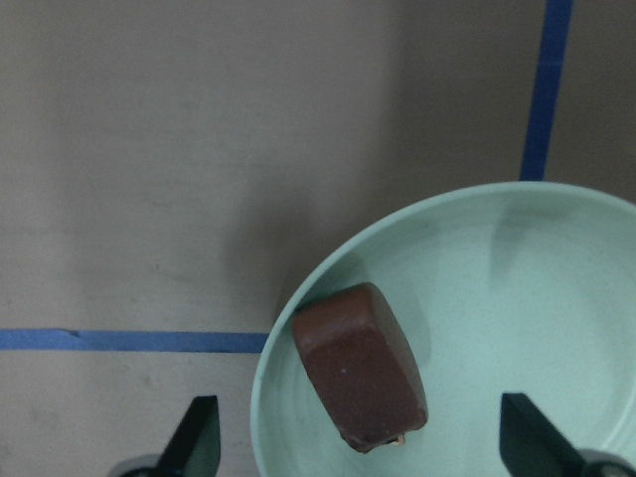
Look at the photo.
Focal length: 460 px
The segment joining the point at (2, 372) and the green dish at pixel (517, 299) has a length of 23.0 cm.
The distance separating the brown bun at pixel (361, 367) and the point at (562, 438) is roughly 6.4 cm.
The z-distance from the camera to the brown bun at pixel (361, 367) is 15.8 cm.
